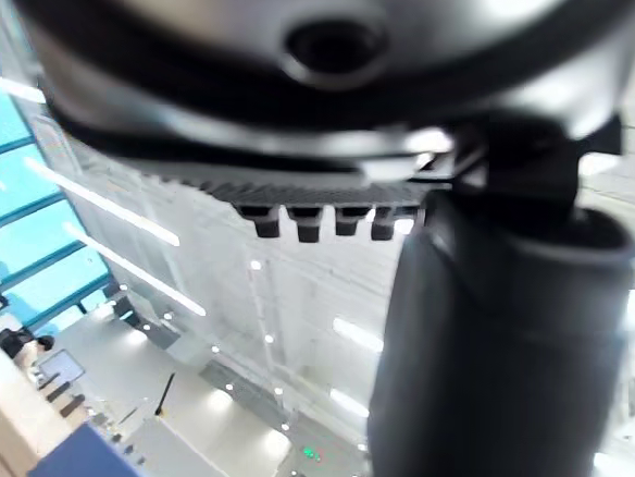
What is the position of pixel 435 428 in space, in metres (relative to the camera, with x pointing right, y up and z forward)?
(0.021, -0.034, 0.054)

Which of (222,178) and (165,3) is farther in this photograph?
(222,178)

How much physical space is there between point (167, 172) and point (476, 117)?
0.166 feet

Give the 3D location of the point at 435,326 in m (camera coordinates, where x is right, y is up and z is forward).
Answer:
(0.021, -0.015, 0.055)

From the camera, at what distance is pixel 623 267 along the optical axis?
42 millimetres

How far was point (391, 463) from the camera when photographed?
6.5cm

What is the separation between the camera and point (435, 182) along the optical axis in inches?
2.43

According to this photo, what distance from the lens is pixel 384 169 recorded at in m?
0.06

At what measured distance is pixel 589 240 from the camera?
0.147 ft

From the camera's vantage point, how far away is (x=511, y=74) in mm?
45

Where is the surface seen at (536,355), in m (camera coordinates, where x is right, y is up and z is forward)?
(0.032, -0.017, 0.045)

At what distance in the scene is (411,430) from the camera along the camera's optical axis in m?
0.06

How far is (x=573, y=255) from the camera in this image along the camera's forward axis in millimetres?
42

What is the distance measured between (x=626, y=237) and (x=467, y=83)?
0.105 feet

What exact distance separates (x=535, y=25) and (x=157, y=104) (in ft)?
0.16

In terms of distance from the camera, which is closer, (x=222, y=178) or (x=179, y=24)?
(x=179, y=24)

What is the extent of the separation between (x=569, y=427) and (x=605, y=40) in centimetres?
5.5

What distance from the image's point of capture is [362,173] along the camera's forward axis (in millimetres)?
58

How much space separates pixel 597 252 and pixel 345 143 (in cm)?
3.9
